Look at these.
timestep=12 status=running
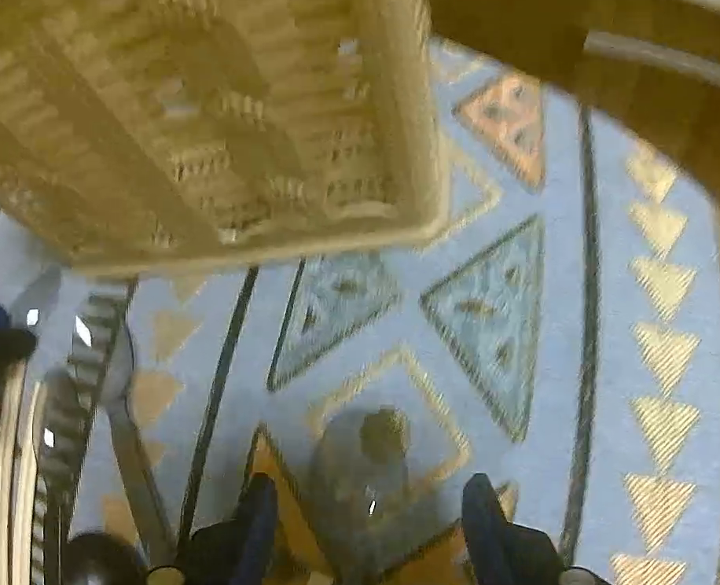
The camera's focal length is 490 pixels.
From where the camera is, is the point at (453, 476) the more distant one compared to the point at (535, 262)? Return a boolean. false
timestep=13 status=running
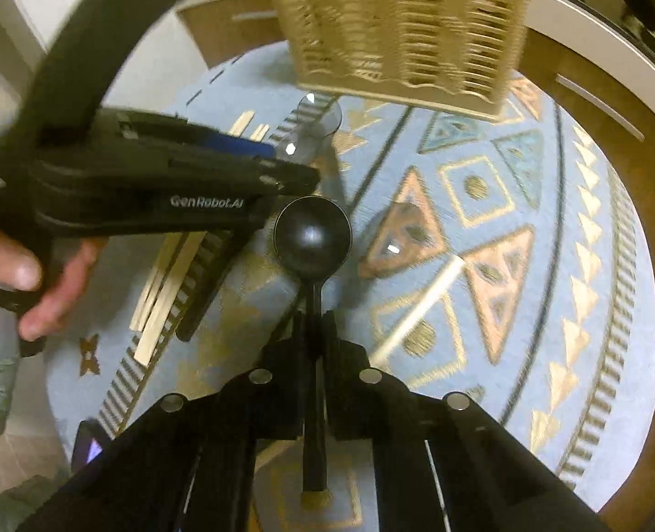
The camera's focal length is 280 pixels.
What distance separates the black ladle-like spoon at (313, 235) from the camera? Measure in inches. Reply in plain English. Maybe 5.1 in.
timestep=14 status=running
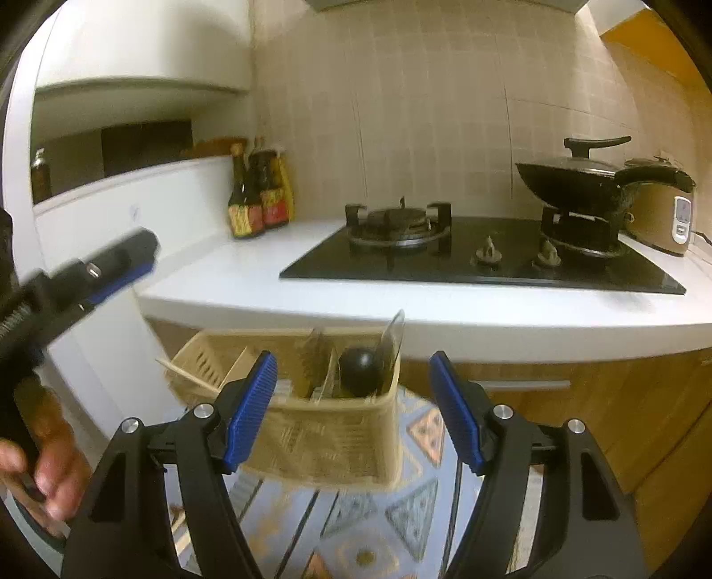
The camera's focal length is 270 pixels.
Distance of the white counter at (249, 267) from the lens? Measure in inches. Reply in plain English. The depth is 19.2 in.
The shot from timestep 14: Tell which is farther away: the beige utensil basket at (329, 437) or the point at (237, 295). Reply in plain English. The point at (237, 295) is the farther one.
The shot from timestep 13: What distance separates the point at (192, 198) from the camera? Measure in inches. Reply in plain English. It's 3.2 in away.
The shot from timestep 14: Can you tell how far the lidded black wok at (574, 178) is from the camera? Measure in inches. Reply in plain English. About 12.9 in.
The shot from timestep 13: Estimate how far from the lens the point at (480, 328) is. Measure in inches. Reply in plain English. About 4.8 in from the camera.
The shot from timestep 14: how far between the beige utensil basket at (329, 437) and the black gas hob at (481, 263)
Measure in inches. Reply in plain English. roughly 12.6 in
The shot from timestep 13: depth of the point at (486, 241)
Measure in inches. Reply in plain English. The point at (486, 241) sits about 5.4 in away.
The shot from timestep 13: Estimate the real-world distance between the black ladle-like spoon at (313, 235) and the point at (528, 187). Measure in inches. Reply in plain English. The distance is about 5.6 in.
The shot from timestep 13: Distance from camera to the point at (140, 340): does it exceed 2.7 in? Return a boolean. true
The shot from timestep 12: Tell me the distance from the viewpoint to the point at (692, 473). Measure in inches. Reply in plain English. Somewhere near 5.1 in.
